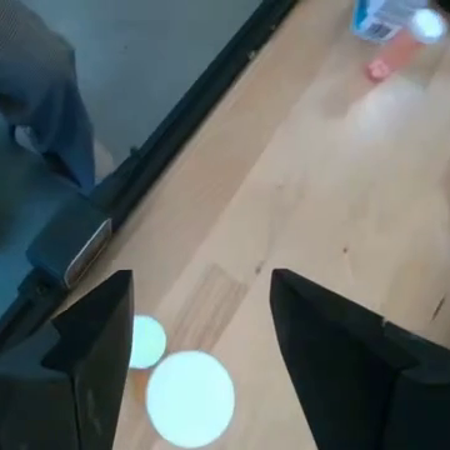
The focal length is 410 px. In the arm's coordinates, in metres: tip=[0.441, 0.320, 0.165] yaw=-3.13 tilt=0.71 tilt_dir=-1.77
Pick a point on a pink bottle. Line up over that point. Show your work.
Pink bottle: at (424, 31)
Going straight down, the gripper lands at: (148, 326)
Gap right in the image ≈ 0.210 m
Gap up in the image ≈ 0.225 m
Image right, in the arm's axes = (cos(yaw), sin(yaw)) = (cos(-3.13), sin(-3.13)) = (-1.000, -0.012)
Image up, in the arm's axes = (-sin(yaw), cos(yaw)) = (0.012, -1.000)
Move = gap right × image right + gap up × image up = 0.210 × (-1.000, -0.012) + 0.225 × (0.012, -1.000) = (-0.207, -0.228) m
Goal = tip + move = (0.441, 0.320) + (-0.207, -0.228) = (0.234, 0.092) m
Length of the move = √((-0.207)² + (-0.228)²) = 0.308 m
Lined up before moving (within 0.02 m)? 0.308 ≥ 0.02, so no
